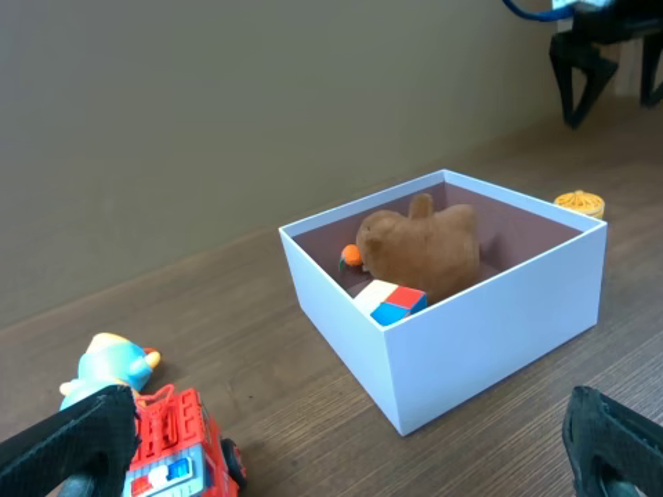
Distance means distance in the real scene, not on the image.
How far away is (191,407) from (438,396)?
0.154 metres

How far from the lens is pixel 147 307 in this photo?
0.522 metres

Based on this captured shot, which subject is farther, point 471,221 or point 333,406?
point 471,221

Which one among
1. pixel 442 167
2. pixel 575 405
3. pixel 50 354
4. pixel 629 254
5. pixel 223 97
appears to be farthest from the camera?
pixel 442 167

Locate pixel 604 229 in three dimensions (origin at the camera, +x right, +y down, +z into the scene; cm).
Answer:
(19.3, -1.3, 30.7)

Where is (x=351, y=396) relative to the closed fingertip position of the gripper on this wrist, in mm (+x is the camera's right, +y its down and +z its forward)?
(12, 78, 242)

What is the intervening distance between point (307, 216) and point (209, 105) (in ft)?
0.668

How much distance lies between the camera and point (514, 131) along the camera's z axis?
2.728 ft

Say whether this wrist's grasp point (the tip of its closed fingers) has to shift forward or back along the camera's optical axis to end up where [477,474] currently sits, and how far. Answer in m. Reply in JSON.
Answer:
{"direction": "forward", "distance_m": 0.166}

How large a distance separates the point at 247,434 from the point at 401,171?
20.58 inches

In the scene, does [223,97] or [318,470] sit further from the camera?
[223,97]

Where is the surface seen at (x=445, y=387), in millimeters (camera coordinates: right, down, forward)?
(75, 91, 289)

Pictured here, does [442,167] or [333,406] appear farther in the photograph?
[442,167]

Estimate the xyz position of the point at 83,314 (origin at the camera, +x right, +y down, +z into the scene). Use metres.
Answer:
(-0.290, 0.077, 0.536)

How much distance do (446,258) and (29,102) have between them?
0.461m

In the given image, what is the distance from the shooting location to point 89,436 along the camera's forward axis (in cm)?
8.1

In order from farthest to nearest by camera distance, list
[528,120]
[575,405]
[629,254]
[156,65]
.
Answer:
[528,120], [156,65], [629,254], [575,405]

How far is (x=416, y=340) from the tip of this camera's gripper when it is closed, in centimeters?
17.3

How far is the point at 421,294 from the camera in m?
0.350

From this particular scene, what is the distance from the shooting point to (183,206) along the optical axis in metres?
0.598

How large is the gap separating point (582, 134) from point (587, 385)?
0.591 metres

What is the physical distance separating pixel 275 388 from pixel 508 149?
588 mm

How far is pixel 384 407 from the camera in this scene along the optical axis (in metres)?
0.307

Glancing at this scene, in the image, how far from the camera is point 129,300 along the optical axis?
54.4cm

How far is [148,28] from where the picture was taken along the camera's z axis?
510mm

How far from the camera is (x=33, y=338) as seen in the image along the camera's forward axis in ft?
1.666

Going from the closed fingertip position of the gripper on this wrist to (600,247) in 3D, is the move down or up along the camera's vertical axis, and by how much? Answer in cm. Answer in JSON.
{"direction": "up", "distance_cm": 3.4}
